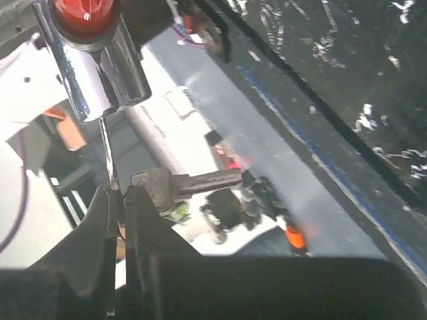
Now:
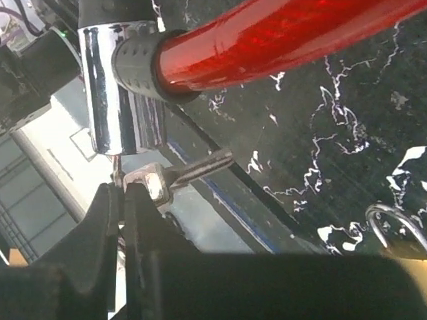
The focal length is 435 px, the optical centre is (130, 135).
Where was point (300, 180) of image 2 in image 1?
[423, 139]
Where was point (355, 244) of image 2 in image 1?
out of view
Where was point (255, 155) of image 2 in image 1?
[367, 109]
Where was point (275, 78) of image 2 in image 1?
[401, 7]
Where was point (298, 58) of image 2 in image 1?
moved
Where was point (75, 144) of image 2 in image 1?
[169, 102]
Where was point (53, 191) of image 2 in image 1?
[148, 151]
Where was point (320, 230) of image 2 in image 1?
out of view
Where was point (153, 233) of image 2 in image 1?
on the gripper
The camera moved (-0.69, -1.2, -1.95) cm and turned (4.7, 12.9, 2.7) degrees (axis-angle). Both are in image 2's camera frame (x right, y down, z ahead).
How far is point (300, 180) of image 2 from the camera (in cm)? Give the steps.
Same point in image 1: (423, 139)
Lens distortion: small
Without the rotation = (423, 139) rotated by (-4.7, -12.9, -2.7) degrees = (299, 162)
Shift in y = 162 - 180 = -18 px
Pixels from centre = 162 - 135 = 27 px
Depth = (focal length * move down - pixels from centre * move ahead) / shift = (435 * (-1.2) - 27 * (-1.95)) / (-18) = (-522 - (-52.65)) / (-18) = -469.35 / (-18) = 26.1 cm
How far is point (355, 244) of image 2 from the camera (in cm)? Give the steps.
Same point in image 1: out of view, so can't triangulate
Estimated depth ~ 25.9 cm
